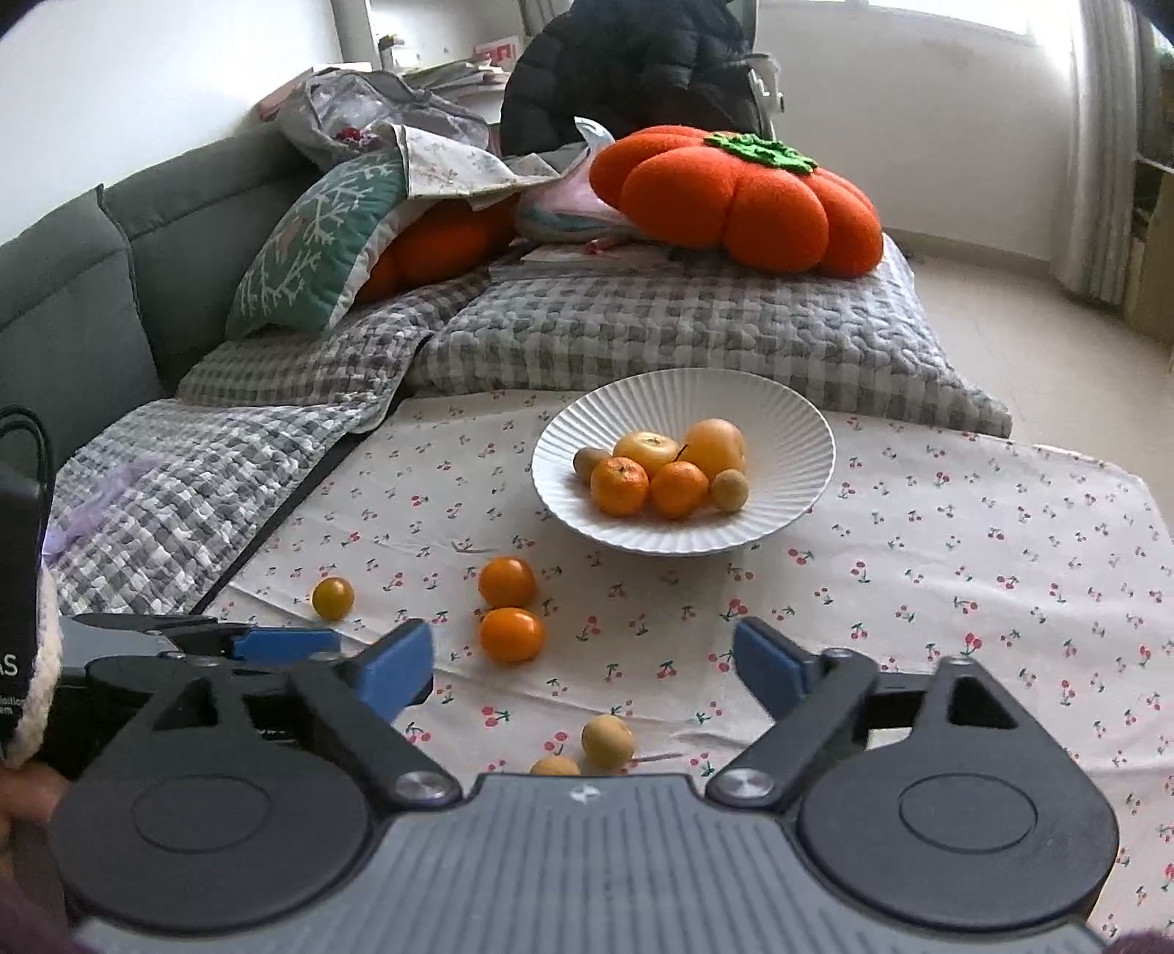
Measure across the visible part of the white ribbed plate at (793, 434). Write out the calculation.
Actual span: about 20.8 cm
Edges: (532, 479), (835, 446)
Span in the image = sqrt((835 - 532)^2 + (479 - 446)^2) = 305 px
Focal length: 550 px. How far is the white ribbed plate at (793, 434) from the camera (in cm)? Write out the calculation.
Depth = focal length * actual span / span in the image = 550 * 20.8 / 305 = 37.5 cm
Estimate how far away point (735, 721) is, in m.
0.26
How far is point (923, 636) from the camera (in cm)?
27.1
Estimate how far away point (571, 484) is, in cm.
38.0
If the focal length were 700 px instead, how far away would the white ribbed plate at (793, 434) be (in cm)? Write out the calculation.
Depth = focal length * actual span / span in the image = 700 * 20.8 / 305 = 47.7 cm
